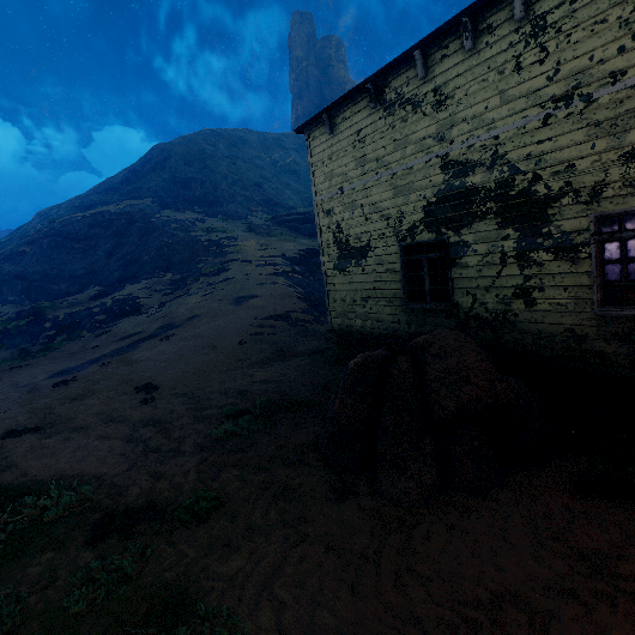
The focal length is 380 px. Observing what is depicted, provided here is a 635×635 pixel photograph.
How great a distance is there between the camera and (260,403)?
8.50 meters

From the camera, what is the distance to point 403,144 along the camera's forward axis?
8326 mm

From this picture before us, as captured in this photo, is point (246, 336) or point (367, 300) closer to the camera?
point (367, 300)

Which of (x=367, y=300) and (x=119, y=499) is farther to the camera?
(x=367, y=300)

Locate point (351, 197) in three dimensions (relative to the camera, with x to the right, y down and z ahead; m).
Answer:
(0.92, -3.23, 10.08)

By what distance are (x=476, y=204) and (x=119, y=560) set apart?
7.73 metres

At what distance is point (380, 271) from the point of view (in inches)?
381

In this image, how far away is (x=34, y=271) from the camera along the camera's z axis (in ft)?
103

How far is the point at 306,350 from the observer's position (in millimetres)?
14236

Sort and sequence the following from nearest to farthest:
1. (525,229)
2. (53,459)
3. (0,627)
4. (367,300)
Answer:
(0,627)
(525,229)
(53,459)
(367,300)

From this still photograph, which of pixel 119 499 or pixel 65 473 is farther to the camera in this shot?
pixel 65 473

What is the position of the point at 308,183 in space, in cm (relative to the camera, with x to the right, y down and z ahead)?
(-133, -2115, 5958)

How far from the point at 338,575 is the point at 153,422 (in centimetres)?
639

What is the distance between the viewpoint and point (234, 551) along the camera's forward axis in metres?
4.54

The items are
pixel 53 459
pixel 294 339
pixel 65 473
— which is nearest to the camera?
pixel 65 473

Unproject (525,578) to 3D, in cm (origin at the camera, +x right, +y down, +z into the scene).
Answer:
(196, 243, 365)

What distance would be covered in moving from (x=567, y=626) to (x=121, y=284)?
2981 cm

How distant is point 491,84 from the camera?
6.49m

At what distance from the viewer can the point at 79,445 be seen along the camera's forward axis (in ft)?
26.9

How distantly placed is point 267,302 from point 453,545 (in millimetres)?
15976

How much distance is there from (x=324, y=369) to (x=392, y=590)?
789cm

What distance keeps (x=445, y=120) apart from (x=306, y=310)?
39.9ft

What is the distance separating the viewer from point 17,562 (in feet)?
15.9
